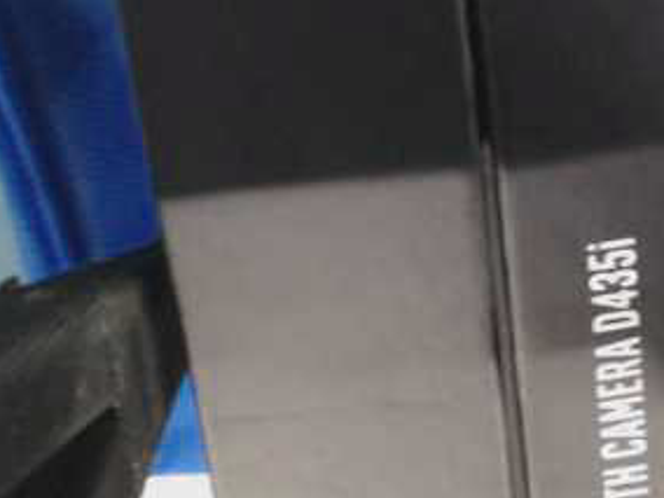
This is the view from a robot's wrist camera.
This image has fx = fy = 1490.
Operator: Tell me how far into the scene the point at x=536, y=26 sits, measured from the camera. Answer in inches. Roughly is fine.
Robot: 5
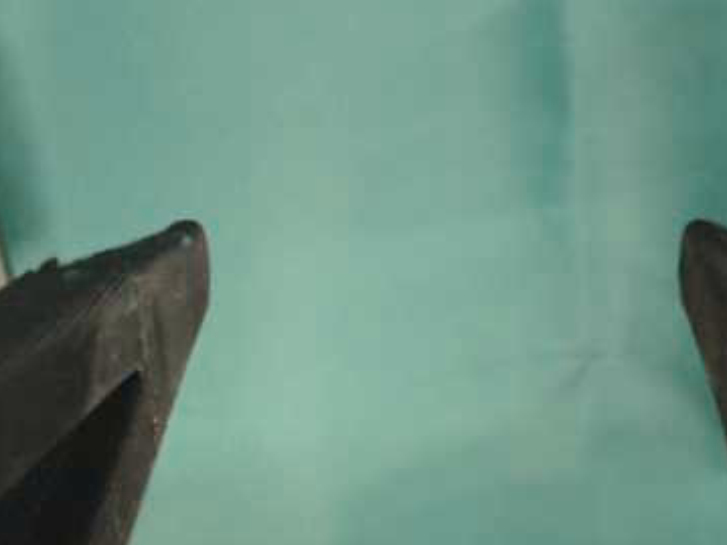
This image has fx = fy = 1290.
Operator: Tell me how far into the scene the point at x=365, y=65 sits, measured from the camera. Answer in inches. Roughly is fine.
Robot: 15
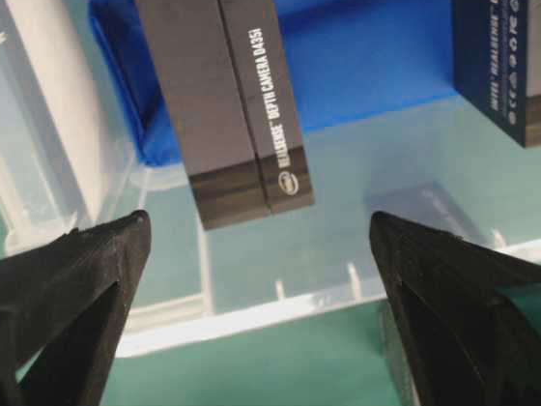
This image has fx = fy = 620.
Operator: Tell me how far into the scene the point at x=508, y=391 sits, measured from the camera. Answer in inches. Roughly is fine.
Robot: 4
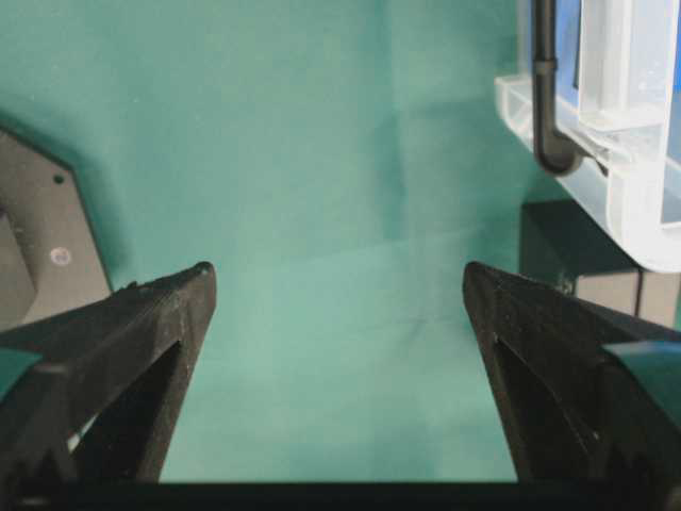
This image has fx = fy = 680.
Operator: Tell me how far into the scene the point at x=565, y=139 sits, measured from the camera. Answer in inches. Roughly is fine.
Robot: 11
